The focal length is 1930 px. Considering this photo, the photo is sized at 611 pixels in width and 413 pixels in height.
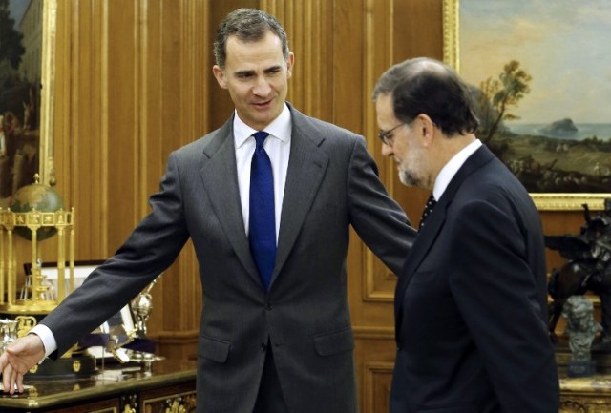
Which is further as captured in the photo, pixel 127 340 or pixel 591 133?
pixel 591 133

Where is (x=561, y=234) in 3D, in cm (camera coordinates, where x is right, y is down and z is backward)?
(143, 15, -1082)

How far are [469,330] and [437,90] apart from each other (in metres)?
0.57

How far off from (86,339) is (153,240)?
2.16 m

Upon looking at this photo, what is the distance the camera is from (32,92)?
9.45 metres

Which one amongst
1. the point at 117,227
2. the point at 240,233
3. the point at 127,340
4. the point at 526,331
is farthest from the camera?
the point at 117,227

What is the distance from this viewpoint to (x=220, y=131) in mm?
6561

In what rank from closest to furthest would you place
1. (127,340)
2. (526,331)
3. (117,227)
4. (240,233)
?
(526,331), (240,233), (127,340), (117,227)

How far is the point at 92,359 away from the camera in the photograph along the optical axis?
8.49m

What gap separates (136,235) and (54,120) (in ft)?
11.4

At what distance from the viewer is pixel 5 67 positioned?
30.0 feet

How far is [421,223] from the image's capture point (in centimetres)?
488

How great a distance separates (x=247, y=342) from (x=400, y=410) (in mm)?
1491

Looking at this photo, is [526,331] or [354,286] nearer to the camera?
[526,331]

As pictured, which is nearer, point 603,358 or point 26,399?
point 26,399

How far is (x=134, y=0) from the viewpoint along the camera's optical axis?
10798 millimetres

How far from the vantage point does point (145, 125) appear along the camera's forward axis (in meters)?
10.9

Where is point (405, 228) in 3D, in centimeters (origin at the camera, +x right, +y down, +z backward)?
(32, 7, -627)

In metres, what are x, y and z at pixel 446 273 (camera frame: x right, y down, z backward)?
(0.32, 0.15, -4.44)

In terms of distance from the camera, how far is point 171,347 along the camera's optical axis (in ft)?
37.3

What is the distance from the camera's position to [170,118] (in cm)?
1126

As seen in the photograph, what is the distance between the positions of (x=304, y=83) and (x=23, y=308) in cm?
342

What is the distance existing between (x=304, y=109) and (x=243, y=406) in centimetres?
549
